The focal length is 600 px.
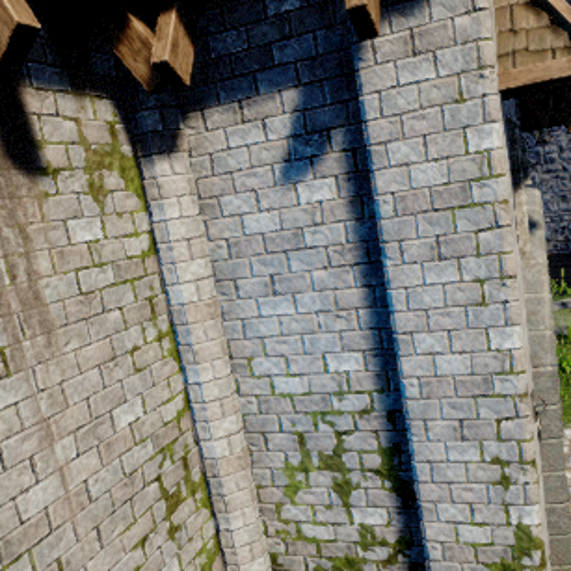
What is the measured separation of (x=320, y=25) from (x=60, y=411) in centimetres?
350

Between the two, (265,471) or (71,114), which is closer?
(71,114)

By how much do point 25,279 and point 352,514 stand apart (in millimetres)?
3489

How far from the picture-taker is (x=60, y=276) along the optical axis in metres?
4.42

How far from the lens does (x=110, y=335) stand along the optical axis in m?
4.82

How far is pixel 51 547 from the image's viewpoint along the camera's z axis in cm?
405

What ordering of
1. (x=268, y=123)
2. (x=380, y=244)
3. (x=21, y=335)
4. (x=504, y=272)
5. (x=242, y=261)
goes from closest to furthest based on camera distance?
(x=21, y=335) < (x=504, y=272) < (x=380, y=244) < (x=268, y=123) < (x=242, y=261)

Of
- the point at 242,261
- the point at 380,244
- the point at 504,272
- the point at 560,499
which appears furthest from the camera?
the point at 560,499

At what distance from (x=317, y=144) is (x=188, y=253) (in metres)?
1.49

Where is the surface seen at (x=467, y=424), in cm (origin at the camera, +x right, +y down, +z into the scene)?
(147, 113, 465)

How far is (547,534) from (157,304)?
14.0ft

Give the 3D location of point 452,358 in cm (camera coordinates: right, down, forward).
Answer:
(133, 58, 460)

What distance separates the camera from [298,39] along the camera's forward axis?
4.85m

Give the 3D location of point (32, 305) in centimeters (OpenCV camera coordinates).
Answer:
(-171, 15, 417)

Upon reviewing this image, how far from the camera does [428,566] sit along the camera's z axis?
16.5 feet

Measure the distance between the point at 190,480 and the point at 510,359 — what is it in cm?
310

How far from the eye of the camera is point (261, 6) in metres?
4.92

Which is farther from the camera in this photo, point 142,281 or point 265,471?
point 265,471

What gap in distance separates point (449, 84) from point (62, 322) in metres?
3.25

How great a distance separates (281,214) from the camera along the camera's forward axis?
5182 millimetres

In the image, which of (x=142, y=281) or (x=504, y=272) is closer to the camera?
(x=504, y=272)

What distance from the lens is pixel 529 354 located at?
16.8 feet

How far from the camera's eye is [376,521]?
537 cm
